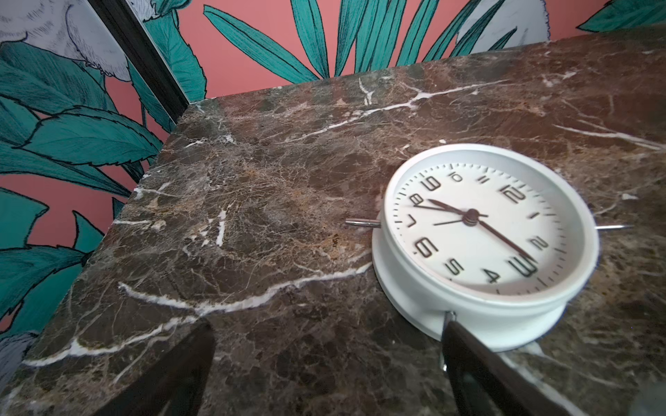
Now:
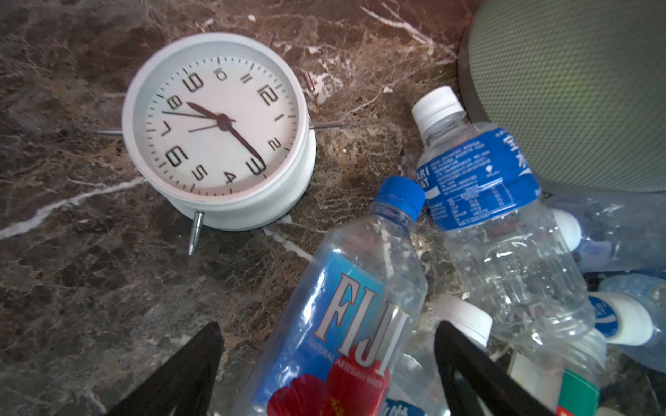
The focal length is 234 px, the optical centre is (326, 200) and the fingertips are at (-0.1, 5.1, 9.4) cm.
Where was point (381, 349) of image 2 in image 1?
out of view
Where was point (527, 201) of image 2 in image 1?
out of view
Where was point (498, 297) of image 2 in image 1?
out of view
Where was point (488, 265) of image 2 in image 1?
out of view
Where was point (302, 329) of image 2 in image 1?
out of view
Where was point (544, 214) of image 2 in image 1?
out of view
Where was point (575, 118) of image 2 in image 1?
out of view
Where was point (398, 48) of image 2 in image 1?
[621, 156]
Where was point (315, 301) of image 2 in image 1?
out of view
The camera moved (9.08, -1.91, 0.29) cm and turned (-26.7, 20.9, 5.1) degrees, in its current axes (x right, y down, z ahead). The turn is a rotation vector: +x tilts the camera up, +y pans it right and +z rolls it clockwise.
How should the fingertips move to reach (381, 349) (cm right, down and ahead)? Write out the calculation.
Same point in image 1: out of view, so can't triangulate
Depth by eye ~ 10.5 cm
Right of the camera ~ 2.5 cm
Down from the camera ~ 6.3 cm
From the fingertips = (right, down, depth) - fingertips = (2.5, 6.3, 10.5) - (-0.1, 5.1, 9.4) = (2.6, 1.2, 1.1) cm
Between the fingers? maybe
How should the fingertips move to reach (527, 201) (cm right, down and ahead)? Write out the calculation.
Same point in image 1: out of view, so can't triangulate
Depth by eye ~ 13.6 cm
Right of the camera = (x - centre x) * depth / focal length = (527 - 326) * 13.6 / 234 = 11.7 cm
Down from the camera = (y - centre y) * depth / focal length = (201 - 200) * 13.6 / 234 = 0.1 cm
From the fingertips = (right, down, depth) - fingertips = (11.7, 0.1, 13.6) - (-0.1, 5.1, 9.4) = (11.8, -5.0, 4.2) cm
Between the fingers? no
